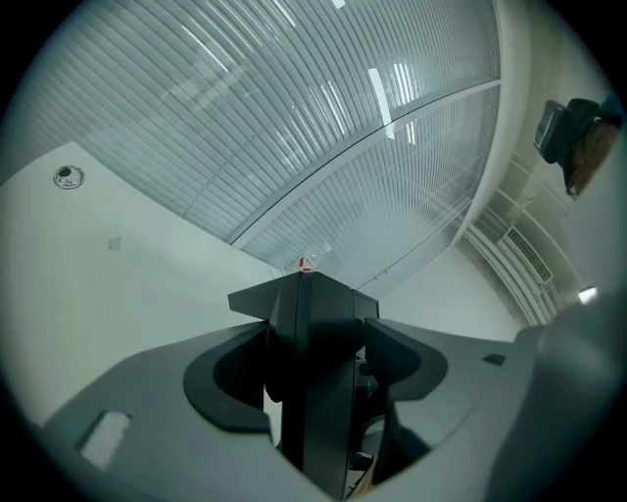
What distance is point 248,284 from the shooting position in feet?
1.300

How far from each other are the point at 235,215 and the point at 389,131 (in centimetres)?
52.0

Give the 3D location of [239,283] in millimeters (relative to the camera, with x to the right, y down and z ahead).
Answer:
(-203, 90, 368)

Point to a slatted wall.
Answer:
(293, 107)

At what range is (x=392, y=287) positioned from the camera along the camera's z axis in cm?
189.6

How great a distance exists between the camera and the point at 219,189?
32.9cm

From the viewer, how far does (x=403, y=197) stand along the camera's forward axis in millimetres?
632

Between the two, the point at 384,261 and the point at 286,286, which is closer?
the point at 286,286

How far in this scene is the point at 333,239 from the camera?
0.660 metres

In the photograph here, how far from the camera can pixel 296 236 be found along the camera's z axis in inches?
22.05

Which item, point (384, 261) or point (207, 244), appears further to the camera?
point (384, 261)

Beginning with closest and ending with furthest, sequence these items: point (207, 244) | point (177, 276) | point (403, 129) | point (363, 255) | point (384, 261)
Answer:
point (177, 276) → point (207, 244) → point (403, 129) → point (363, 255) → point (384, 261)

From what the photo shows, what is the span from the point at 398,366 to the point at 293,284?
0.086 m

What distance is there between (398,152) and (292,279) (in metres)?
0.604

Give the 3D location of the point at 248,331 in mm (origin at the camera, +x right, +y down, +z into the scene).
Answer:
(-44, 54, 86)

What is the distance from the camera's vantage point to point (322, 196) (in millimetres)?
473

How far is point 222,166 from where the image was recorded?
0.961 feet

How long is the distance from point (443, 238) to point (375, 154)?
1685 mm
